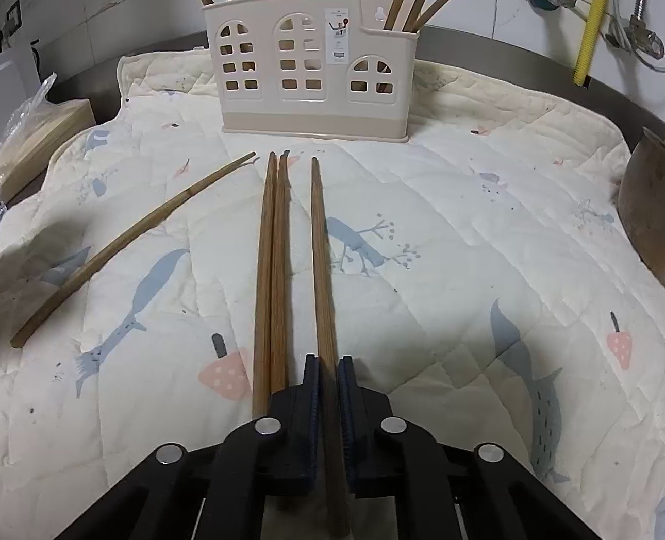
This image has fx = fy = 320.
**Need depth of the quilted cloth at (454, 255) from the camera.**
7 in

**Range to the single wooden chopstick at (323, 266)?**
6 in

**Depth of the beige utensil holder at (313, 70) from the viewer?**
9 in

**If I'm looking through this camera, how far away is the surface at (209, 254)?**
7 in

